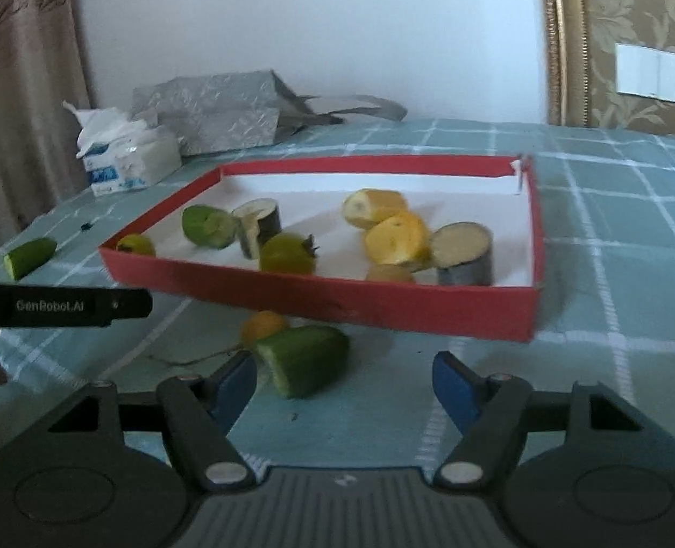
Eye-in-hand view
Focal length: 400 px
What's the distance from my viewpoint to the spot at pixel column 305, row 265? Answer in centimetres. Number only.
24.8
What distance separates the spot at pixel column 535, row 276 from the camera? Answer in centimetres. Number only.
18.8
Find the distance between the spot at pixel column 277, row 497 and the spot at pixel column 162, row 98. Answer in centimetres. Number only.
69.6
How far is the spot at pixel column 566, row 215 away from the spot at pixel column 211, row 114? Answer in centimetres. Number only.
53.3
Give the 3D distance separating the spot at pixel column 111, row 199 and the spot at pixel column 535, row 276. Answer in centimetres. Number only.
55.7
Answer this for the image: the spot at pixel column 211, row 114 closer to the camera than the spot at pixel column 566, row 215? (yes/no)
no
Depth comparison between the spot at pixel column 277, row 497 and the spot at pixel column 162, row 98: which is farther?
spot at pixel column 162, row 98
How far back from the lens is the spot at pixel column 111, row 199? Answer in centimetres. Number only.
51.8
